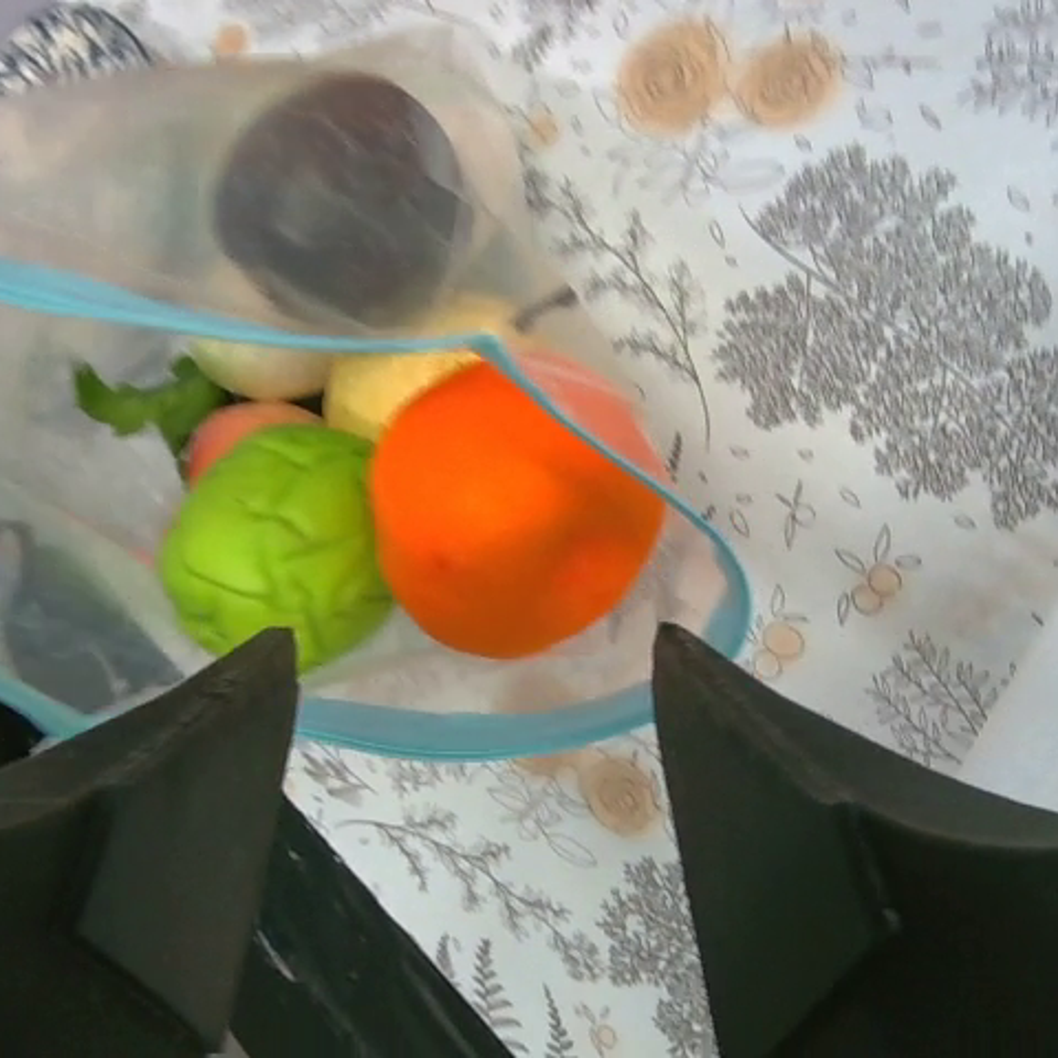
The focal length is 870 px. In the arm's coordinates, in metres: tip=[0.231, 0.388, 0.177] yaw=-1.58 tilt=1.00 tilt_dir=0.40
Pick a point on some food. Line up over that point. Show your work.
Food: at (516, 534)
Going straight down, the gripper lands at: (739, 601)
Offset right in the picture: about -0.016 m
Offset up in the picture: about 0.021 m
Picture right, in the arm's axes = (cos(yaw), sin(yaw)) = (cos(-1.58), sin(-1.58)) = (-0.009, -1.000)
Picture up, in the arm's axes = (-sin(yaw), cos(yaw)) = (1.000, -0.009)
Move = offset right * picture right + offset up * picture up = -0.016 * (-0.009, -1.000) + 0.021 * (1.000, -0.009) = (0.021, 0.016) m
Target = tip + move = (0.231, 0.388) + (0.021, 0.016) = (0.252, 0.404) m
Distance to move = sqrt(0.021^2 + 0.016^2) = 0.026 m
Lined up before the move (within 0.02 m)? 0.026 >= 0.02, so no
